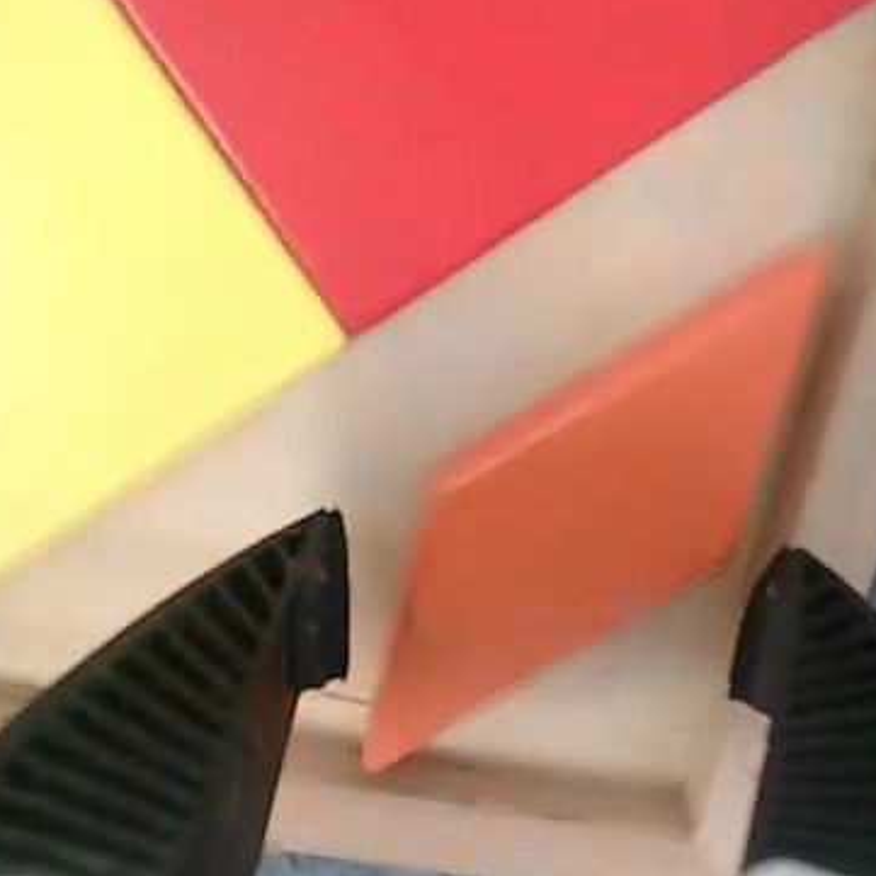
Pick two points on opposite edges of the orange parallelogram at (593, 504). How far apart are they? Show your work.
Actual span ~ 2.7 cm
Edge pixels: (533, 403), (654, 605)
Span in pixels = sqrt((654 - 533)**2 + (605 - 403)**2) = 235 px
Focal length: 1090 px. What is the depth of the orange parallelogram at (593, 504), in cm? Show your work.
Distance = focal length * actual span / span in pixels = 1090 * 2.7 / 235 = 12.5 cm
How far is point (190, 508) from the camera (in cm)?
12.6
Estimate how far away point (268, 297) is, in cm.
11.8
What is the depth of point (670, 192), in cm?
11.8
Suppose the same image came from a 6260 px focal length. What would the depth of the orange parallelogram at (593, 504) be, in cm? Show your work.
Distance = focal length * actual span / span in pixels = 6260 * 2.7 / 235 = 71.9 cm
